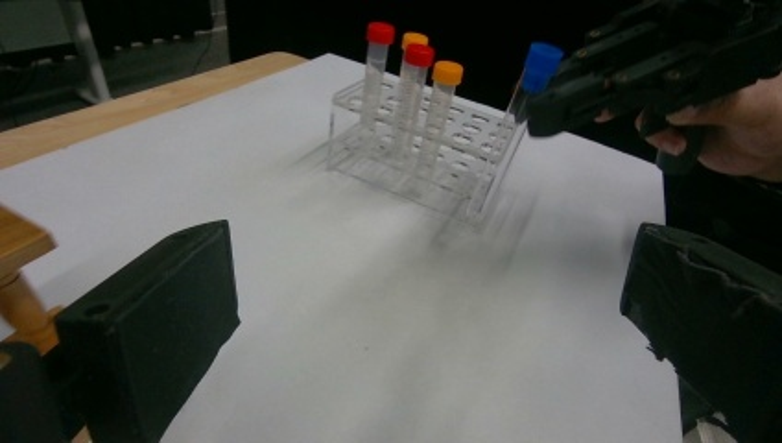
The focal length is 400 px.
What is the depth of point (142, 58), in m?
1.967
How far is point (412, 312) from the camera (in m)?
0.264
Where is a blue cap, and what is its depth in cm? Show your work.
Pixel: (541, 63)
Edge pixels: (526, 64), (554, 73)
Apparent size = √((554 - 526)² + (73 - 64)²) = 29 px
Real size ≈ 1.5 cm
Depth = focal length · real size / apparent size = 400 · 1.5 / 29 = 20.7 cm
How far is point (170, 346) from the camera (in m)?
0.066
